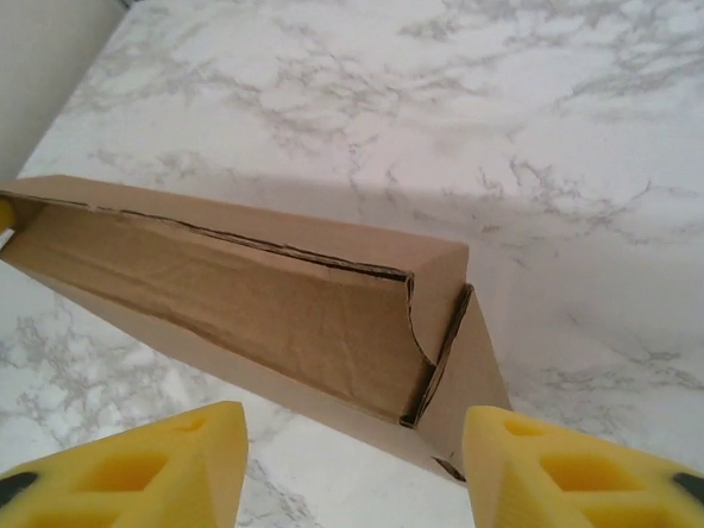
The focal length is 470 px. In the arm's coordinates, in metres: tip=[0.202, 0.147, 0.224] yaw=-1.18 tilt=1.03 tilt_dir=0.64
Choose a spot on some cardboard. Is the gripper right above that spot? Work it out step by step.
Cardboard: at (351, 325)
Where the gripper would land: (500, 495)
Gap right in the picture ≈ -0.024 m
Gap up in the picture ≈ 0.046 m
Picture right, in the arm's axes = (cos(yaw), sin(yaw)) = (cos(-1.18), sin(-1.18)) = (0.381, -0.925)
Picture up, in the arm's axes = (-sin(yaw), cos(yaw)) = (0.925, 0.381)
Move = gap right × picture right + gap up × picture up = -0.024 × (0.381, -0.925) + 0.046 × (0.925, 0.381) = (0.033, 0.040) m
Goal = tip + move = (0.202, 0.147) + (0.033, 0.040) = (0.235, 0.187) m
Length of the move = √(0.033² + 0.040²) = 0.052 m
Lined up (within 0.02 m)? 0.052 ≥ 0.02, so no
